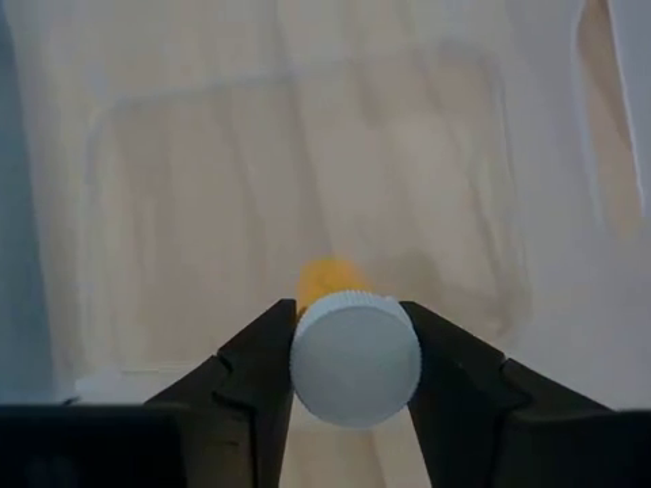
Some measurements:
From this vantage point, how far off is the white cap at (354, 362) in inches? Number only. 3.3
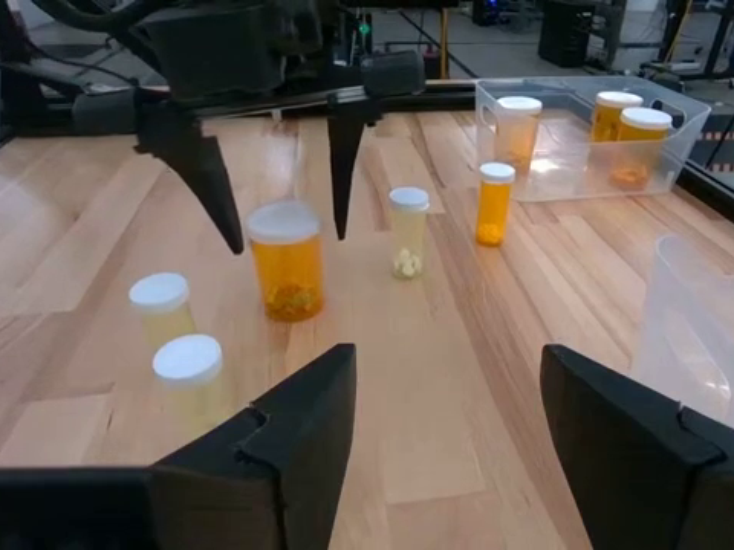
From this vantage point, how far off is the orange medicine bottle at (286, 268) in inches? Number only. 12.0
